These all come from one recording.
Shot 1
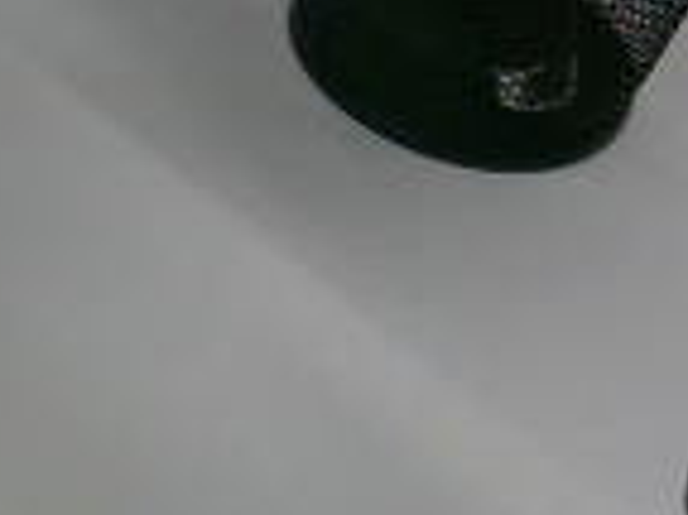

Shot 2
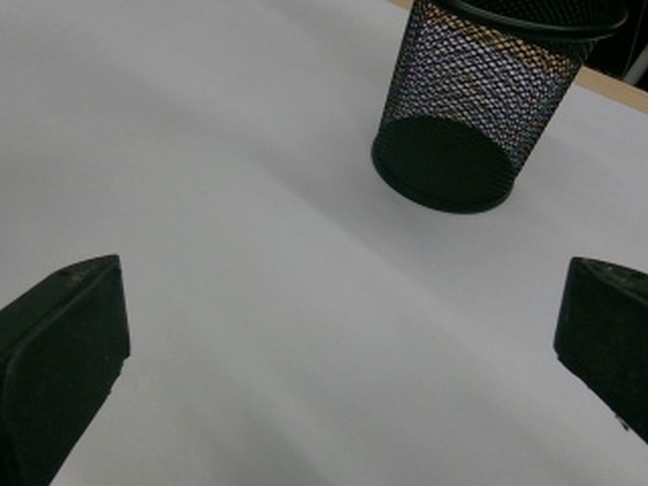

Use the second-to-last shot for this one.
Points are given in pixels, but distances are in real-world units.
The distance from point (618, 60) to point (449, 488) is 4 inches.
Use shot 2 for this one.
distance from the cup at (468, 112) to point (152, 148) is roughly 6 inches
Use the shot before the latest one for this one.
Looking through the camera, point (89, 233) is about 8 inches away.
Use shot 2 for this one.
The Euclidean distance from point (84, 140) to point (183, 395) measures 6 inches.
